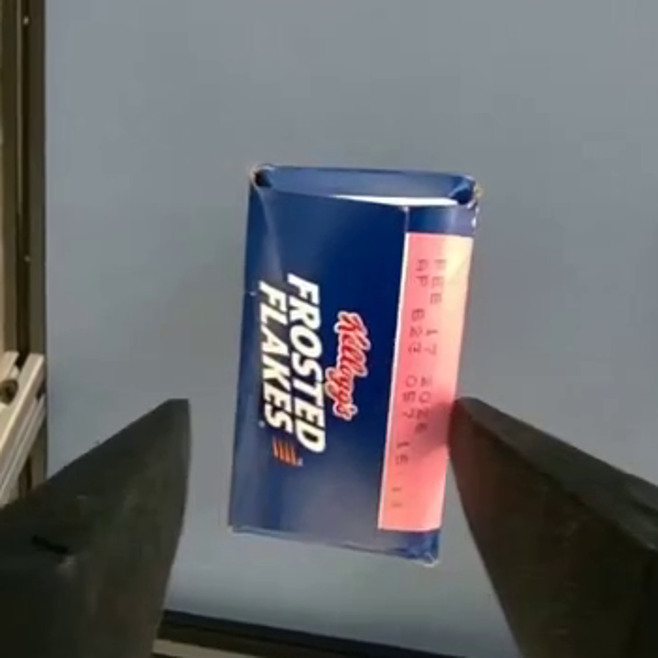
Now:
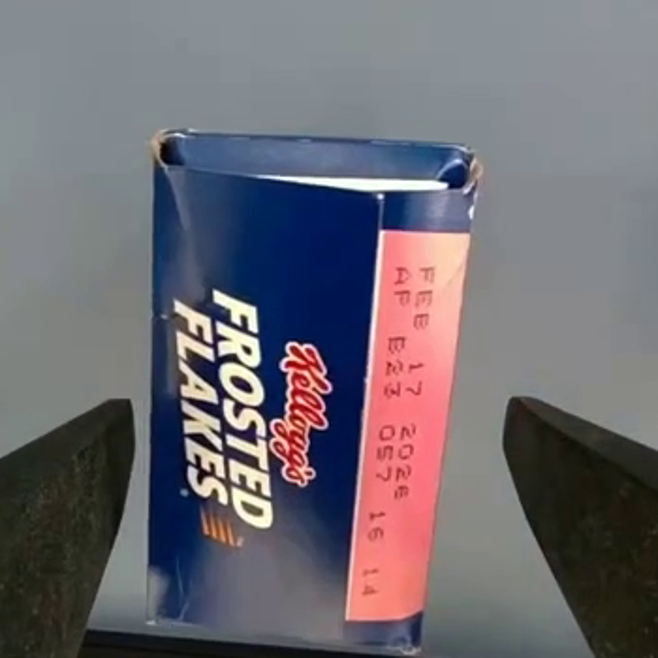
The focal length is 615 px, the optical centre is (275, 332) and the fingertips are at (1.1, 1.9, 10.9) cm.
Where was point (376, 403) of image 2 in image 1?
[403, 358]
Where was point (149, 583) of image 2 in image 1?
[232, 499]
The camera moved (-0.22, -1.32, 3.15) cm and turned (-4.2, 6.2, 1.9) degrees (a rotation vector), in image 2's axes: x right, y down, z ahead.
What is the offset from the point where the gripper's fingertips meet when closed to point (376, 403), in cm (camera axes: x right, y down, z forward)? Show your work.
Same point in image 1: (403, 358)
Lens distortion: small
Corrected for the turn = (403, 358) rotated by (4.2, -6.2, -1.9) degrees = (335, 310)
Disparity in y = 310 − 403 = -93 px
Pixels from centre = 310 − 332 = -22 px
Depth = (focal length × move down − pixels from centre × move ahead) / disparity = (615 × (-1.32) − (-22) × 3.15) / (-93) = (-811.8 − (-69.3)) / (-93) = -742.5 / (-93) = 8.0 cm
Right of the camera = (x − centre x) × depth / focal length = (376 − 275) × 8.0 / 615 = 1.3 cm
Down from the camera = (y − centre y) × depth / focal length = (403 − 332) × 8.0 / 615 = 0.9 cm
Offset = (right, down, depth) − fingertips = (1.3, 0.9, 8.0) − (1.1, 1.9, 10.9) = (0.2, -1.0, -2.9) cm
Between the fingers? no
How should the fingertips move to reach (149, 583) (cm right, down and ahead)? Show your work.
Same point in image 1: (232, 499)
Lens distortion: small
Corrected for the turn = (232, 499) rotated by (4.2, -6.2, -1.9) degrees = (170, 456)
Disparity in y = 456 − 583 = -127 px
Pixels from centre = 456 − 332 = 124 px
Depth = (focal length × move down − pixels from centre × move ahead) / disparity = (615 × (-1.32) − 124 × 3.15) / (-127) = (-811.8 − 390.6) / (-127) = -1202.4 / (-127) = 9.5 cm
Right of the camera = (x − centre x) × depth / focal length = (149 − 275) × 9.5 / 615 = -1.9 cm
Down from the camera = (y − centre y) × depth / focal length = (583 − 332) × 9.5 / 615 = 3.9 cm
Offset = (right, down, depth) − fingertips = (-1.9, 3.9, 9.5) − (1.1, 1.9, 10.9) = (-3.0, 2.0, -1.4) cm
Between the fingers? maybe
